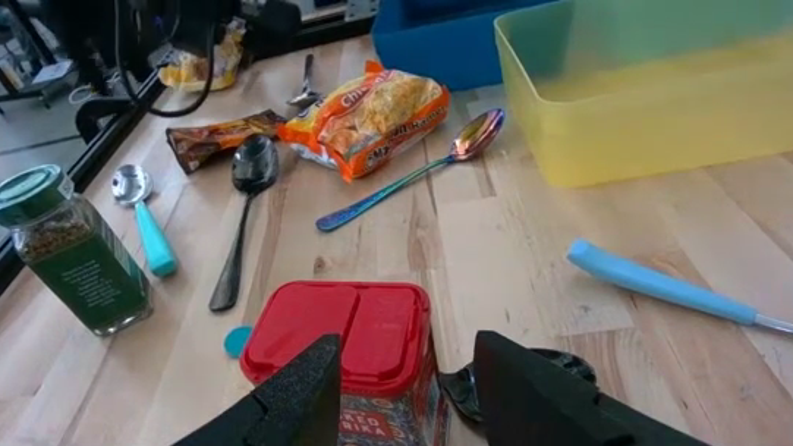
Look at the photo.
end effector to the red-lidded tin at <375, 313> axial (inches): 2.3
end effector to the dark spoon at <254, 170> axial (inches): 12.8
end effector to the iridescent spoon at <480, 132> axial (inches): 11.4
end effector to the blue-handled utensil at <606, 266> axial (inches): 5.4
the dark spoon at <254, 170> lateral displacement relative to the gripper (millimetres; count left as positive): 108
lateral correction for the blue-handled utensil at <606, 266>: right
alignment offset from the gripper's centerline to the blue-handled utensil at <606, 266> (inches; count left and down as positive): -4.6, 1.1
